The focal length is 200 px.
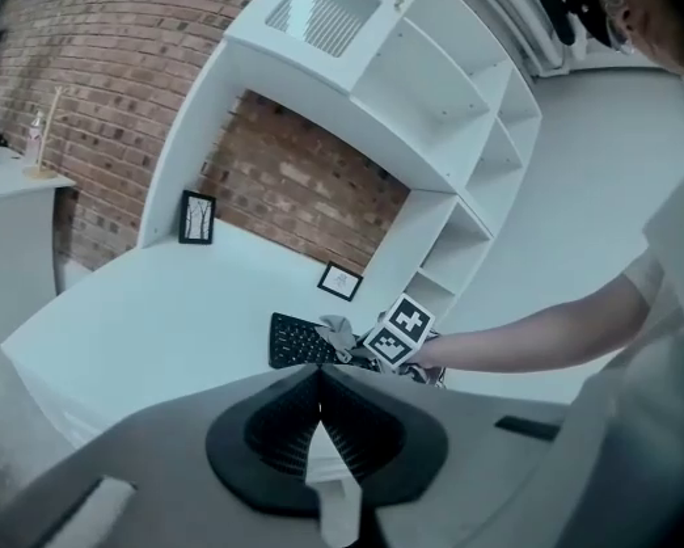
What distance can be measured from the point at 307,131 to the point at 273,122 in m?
0.124

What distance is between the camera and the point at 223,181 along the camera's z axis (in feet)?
1.897

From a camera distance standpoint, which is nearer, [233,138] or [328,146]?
[233,138]

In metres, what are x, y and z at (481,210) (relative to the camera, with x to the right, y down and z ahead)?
(0.475, -0.208, 0.593)

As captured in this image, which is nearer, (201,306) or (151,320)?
(151,320)

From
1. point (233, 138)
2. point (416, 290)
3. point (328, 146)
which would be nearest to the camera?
point (233, 138)

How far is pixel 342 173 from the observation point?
704 millimetres

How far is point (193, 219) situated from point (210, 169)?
0.709 ft

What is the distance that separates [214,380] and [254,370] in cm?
6.7

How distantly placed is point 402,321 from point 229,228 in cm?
59.0

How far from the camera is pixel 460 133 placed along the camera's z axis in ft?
1.817

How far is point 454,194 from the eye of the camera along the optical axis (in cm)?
54.8

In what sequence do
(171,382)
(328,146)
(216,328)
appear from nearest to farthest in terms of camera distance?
1. (171,382)
2. (216,328)
3. (328,146)

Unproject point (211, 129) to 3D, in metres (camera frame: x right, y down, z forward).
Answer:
(-0.354, -0.410, 0.403)

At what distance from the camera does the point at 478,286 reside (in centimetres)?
79.6

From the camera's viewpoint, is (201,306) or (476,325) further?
(476,325)

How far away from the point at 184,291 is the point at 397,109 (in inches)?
33.98

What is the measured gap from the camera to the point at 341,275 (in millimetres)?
769

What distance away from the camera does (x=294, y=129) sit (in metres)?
0.583

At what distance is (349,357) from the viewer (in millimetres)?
397

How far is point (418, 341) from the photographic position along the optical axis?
0.894 ft

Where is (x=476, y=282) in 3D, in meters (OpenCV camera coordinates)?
(0.593, 0.040, 0.806)

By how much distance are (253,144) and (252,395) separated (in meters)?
0.747
